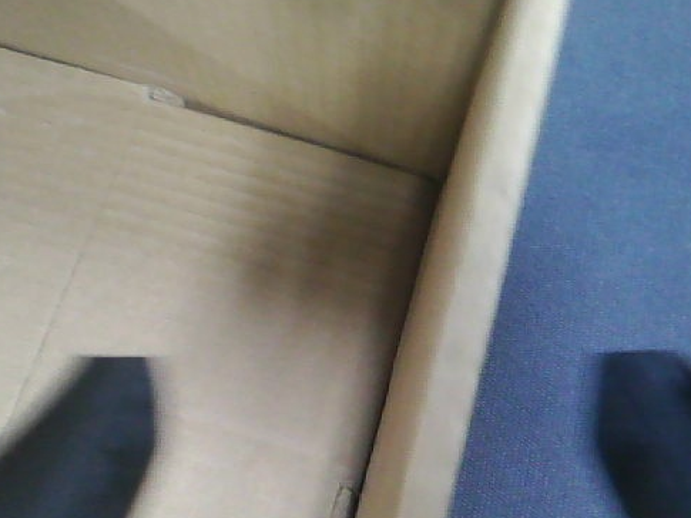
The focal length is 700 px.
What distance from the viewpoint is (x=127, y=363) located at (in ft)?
0.340

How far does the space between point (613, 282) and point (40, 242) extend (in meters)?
0.256

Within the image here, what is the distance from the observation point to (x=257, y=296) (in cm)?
30.6

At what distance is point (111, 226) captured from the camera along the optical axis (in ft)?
0.978

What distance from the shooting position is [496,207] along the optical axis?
8.0 centimetres

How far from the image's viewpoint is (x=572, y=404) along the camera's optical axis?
313mm

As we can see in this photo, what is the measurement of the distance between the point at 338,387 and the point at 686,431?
21.2 centimetres

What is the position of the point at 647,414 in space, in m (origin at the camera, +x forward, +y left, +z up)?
(0.089, -0.038, -0.019)

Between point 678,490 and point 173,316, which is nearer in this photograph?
point 678,490

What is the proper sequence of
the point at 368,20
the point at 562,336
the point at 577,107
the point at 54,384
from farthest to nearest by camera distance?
1. the point at 577,107
2. the point at 562,336
3. the point at 54,384
4. the point at 368,20

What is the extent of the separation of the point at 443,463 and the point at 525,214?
273 millimetres

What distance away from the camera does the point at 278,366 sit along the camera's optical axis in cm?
30.1

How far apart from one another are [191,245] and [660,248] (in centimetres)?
21.6

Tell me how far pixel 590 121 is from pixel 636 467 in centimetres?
28.4

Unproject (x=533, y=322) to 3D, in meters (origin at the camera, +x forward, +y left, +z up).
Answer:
(0.322, -0.086, -0.029)

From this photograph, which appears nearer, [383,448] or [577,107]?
[383,448]

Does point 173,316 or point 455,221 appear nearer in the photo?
point 455,221

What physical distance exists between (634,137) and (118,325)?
0.258 meters

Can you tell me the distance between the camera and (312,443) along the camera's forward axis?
0.279 meters

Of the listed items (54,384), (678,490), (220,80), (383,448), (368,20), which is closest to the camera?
(678,490)

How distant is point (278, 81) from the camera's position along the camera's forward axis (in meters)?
0.280

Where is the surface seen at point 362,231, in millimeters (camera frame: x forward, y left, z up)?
(302, -7, 12)

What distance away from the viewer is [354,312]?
0.292 m
